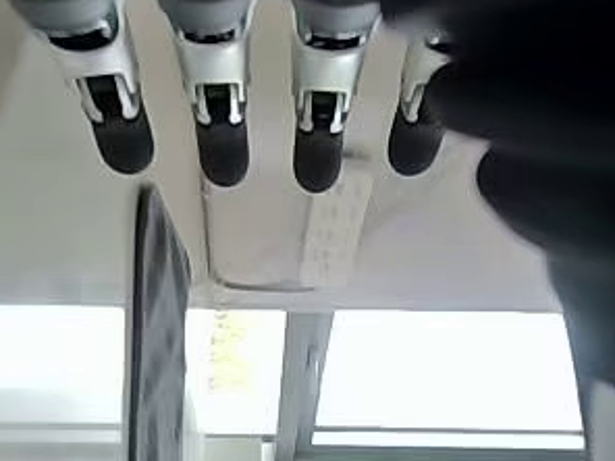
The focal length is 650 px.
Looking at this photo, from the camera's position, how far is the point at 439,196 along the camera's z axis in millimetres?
872

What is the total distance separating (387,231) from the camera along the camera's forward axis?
3.005 ft

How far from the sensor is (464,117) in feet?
0.214

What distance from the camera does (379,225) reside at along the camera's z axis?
905mm

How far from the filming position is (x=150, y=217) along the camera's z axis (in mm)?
416

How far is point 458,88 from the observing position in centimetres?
6.5

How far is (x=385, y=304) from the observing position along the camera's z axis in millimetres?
1034

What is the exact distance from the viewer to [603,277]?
0.061 meters

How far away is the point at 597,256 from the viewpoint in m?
0.060
